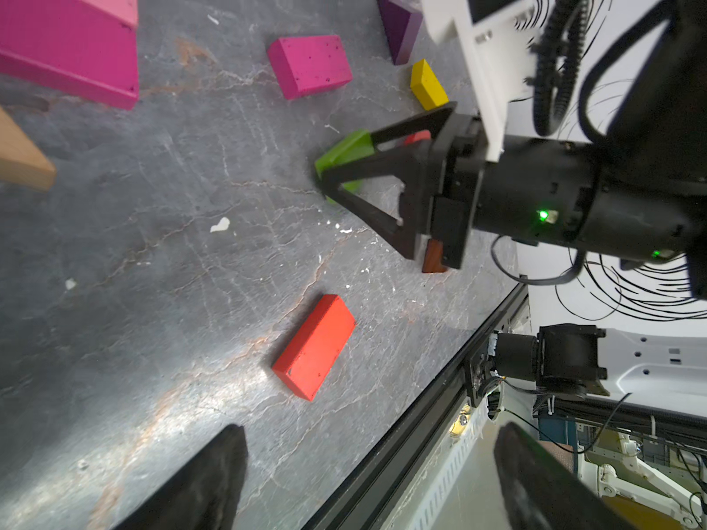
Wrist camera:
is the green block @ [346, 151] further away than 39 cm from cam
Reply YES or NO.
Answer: NO
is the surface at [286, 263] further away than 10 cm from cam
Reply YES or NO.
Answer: YES
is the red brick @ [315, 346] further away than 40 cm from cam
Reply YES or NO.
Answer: NO
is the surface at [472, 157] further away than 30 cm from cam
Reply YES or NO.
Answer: NO
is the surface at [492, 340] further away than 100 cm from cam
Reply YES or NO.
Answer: NO
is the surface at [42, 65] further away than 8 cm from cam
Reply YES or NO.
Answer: YES
